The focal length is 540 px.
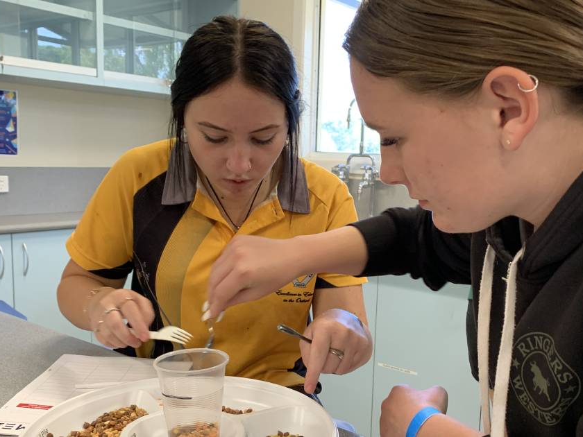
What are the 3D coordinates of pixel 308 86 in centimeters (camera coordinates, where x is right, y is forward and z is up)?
(11, 348, 85)

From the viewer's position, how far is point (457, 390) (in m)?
2.05

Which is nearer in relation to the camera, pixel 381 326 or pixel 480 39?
pixel 480 39

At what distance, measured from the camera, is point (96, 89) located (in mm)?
3166

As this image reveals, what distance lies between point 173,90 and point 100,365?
596 mm

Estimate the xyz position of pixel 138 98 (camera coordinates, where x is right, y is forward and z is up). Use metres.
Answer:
(-0.96, 3.51, 0.76)

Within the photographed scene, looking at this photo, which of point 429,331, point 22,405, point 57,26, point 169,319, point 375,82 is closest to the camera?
point 375,82

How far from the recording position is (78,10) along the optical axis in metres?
2.87

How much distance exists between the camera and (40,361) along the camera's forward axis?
1087 millimetres

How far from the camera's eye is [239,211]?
1.34 m

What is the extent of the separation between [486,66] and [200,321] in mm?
912

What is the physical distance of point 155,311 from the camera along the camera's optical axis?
128 centimetres

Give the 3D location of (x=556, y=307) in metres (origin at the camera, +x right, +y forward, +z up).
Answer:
(0.29, 0.58, -0.10)

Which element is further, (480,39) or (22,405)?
(22,405)

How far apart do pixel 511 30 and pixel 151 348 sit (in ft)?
3.54

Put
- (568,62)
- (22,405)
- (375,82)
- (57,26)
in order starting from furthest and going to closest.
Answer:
1. (57,26)
2. (22,405)
3. (375,82)
4. (568,62)

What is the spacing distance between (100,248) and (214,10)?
258 centimetres

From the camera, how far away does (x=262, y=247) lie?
98cm

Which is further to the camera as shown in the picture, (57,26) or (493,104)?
(57,26)

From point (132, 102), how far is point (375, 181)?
5.38 ft

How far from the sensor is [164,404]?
30.1 inches

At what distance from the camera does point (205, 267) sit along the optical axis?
1.27 metres

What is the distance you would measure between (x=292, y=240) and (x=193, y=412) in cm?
37
